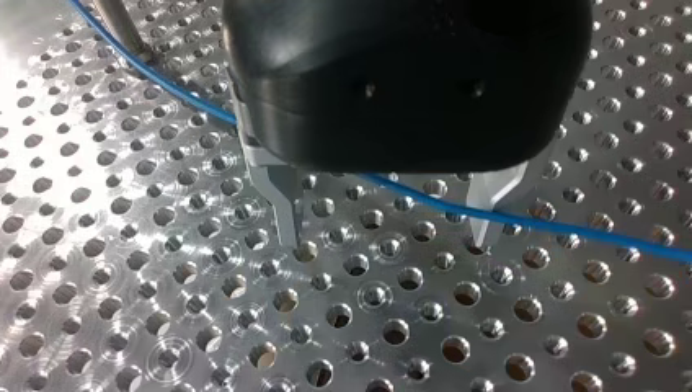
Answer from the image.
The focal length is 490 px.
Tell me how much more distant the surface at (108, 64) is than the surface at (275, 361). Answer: Looks like 85 millimetres.
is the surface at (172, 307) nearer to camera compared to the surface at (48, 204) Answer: yes
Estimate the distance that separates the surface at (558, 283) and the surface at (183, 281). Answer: 135 millimetres or so.
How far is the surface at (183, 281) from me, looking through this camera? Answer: I'd say 186 millimetres.
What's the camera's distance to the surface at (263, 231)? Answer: 192 millimetres, roughly.
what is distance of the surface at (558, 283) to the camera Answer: I'd estimate 171 millimetres.
